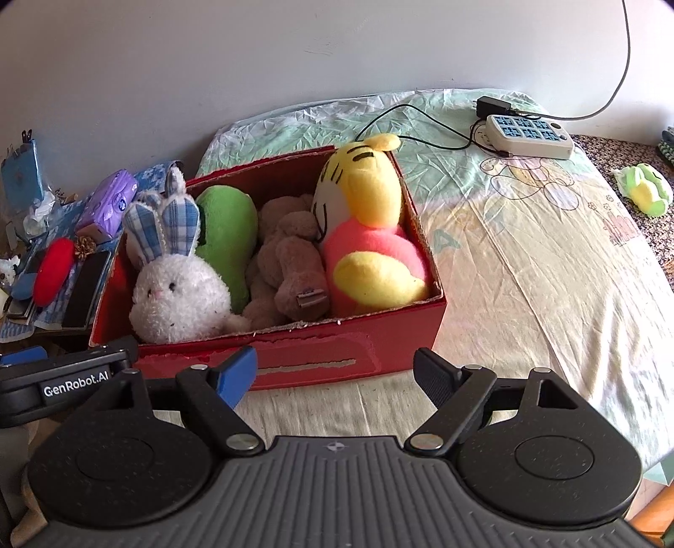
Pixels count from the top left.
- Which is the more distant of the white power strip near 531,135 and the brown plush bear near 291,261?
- The white power strip.
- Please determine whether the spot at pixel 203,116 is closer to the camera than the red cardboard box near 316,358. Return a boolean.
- False
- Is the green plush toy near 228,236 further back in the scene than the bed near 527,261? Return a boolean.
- False
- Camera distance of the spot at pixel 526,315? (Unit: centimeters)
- 30.8 cm.
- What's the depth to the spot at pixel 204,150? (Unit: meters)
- 0.714 m.
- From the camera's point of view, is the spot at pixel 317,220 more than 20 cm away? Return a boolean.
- True
